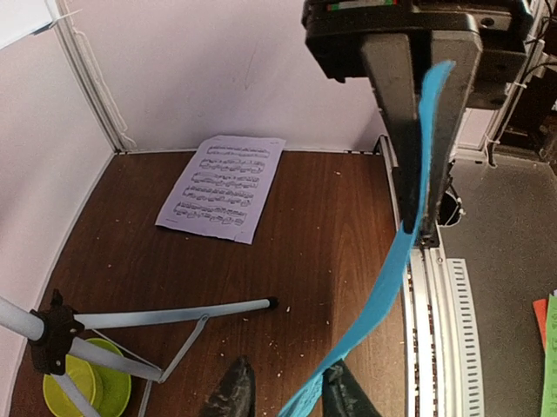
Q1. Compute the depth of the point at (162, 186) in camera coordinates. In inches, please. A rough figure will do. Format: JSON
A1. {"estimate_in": 24}

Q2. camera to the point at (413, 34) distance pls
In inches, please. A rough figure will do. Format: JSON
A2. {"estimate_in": 3}

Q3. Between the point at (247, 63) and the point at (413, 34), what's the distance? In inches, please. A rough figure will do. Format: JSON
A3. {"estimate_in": 22}

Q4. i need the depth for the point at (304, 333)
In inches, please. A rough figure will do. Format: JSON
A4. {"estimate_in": 16}

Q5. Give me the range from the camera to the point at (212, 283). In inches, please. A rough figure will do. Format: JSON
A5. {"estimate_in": 19}

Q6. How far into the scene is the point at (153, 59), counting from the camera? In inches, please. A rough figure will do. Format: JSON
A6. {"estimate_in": 22}

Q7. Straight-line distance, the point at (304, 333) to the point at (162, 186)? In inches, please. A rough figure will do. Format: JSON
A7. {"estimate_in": 17}

